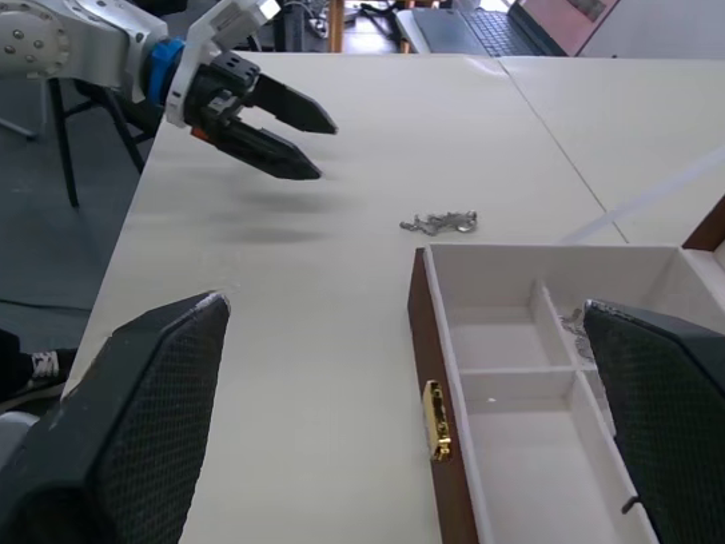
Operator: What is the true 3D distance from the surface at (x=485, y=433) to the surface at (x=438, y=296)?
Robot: 7.9 cm.
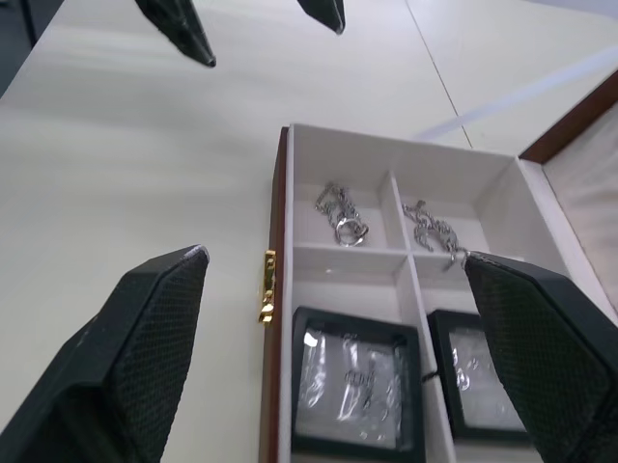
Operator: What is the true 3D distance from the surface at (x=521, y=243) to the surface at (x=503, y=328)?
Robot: 19.3 cm.
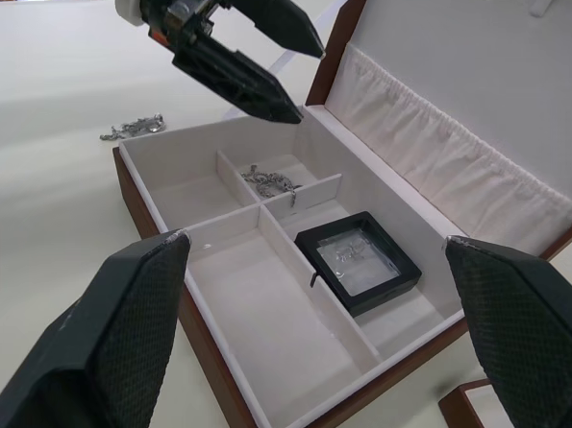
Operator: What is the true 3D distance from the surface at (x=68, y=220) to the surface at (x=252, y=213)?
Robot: 14.1 cm.
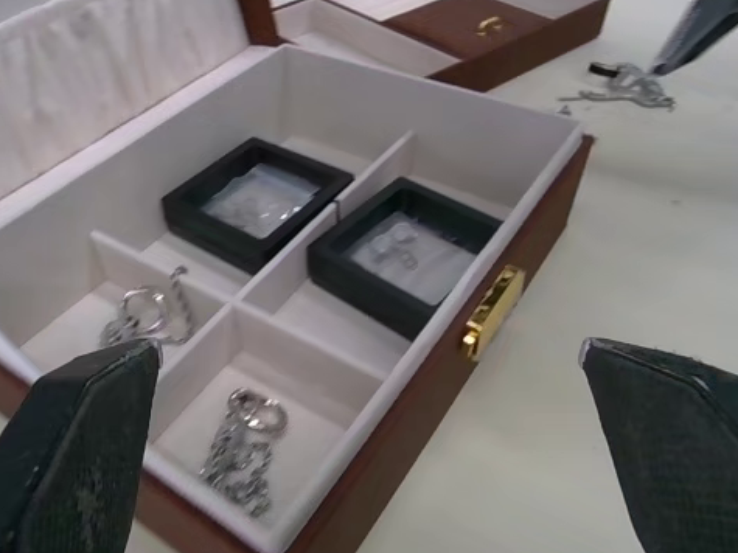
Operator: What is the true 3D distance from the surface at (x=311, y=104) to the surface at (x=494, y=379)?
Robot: 18.6 cm.
